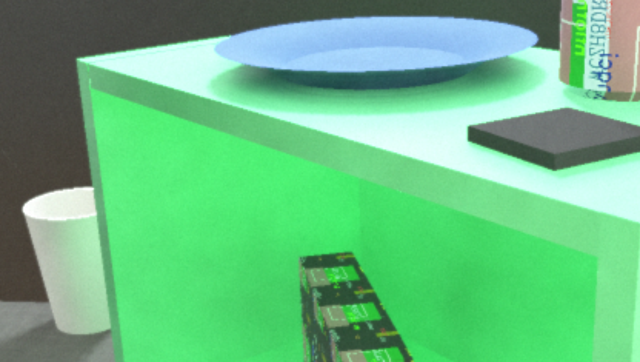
Input: How far away does the tile @ (563, 137) sit from the point where this was shot in mm?
Output: The distance between the lens and the tile @ (563, 137) is 407 mm.
Input: Give the 3D distance separating the tile @ (563, 137) and pixel (136, 361). I need it in mm.
Output: As the crow flies, the tile @ (563, 137) to pixel (136, 361) is 424 mm.
Input: I'd like to know which is nearer the camera: pixel (0, 288) or pixel (71, 279).
Output: Measured from the camera, the closer of pixel (0, 288) and pixel (71, 279) is pixel (71, 279).
Input: Which of pixel (131, 287) and pixel (410, 122) is the camera farther from?
Output: Of pixel (131, 287) and pixel (410, 122), the one farther from the camera is pixel (131, 287).
Input: In this picture, how far from the camera is pixel (306, 153) in mm?
Output: The photo places pixel (306, 153) at a depth of 477 mm.
